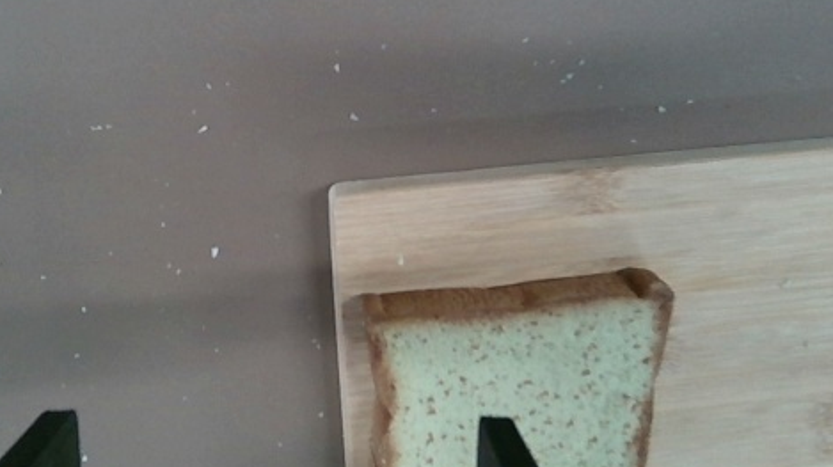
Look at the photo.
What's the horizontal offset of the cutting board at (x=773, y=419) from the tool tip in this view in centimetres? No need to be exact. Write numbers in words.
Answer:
right: twenty centimetres
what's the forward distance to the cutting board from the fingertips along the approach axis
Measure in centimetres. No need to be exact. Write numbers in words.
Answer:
twelve centimetres
